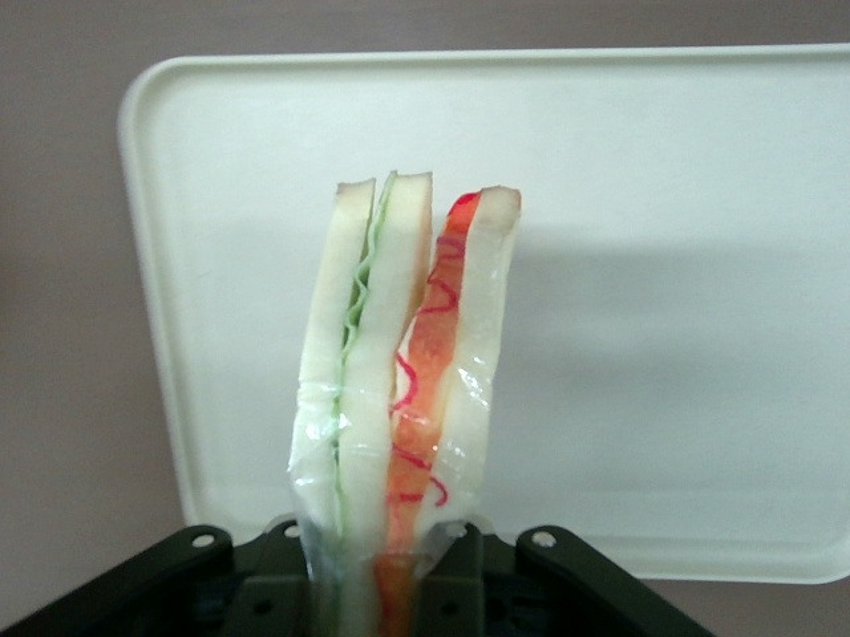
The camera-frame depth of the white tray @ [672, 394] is 26.5 cm.
